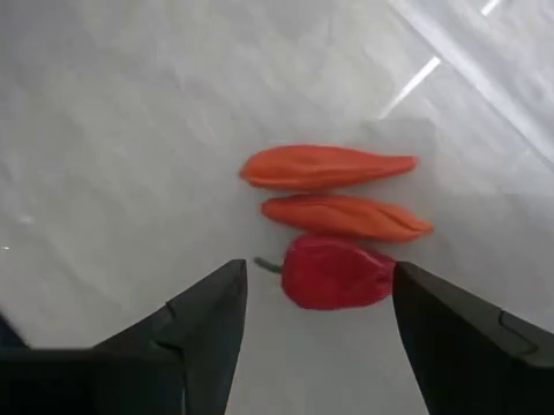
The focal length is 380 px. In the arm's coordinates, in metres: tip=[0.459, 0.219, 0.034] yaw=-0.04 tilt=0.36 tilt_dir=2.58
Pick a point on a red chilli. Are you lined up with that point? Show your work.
Red chilli: pixel (338, 272)
Going straight down, the gripper lands at: (331, 260)
Offset right in the picture: about 0.002 m
Offset up in the picture: about -0.004 m
Picture right, in the arm's axes = (cos(yaw), sin(yaw)) = (cos(-0.04), sin(-0.04)) = (0.999, -0.040)
Picture up, in the arm's axes = (-sin(yaw), cos(yaw)) = (0.040, 0.999)
Move = offset right * picture right + offset up * picture up = 0.002 * (0.999, -0.040) + (-0.004) * (0.040, 0.999) = (0.002, -0.004) m
Target = tip + move = (0.459, 0.219) + (0.002, -0.004) = (0.461, 0.215) m
Length of the move = sqrt(0.002^2 + (-0.004)^2) = 0.004 m
Lined up (within 0.02 m)? 0.004 < 0.02, so yes
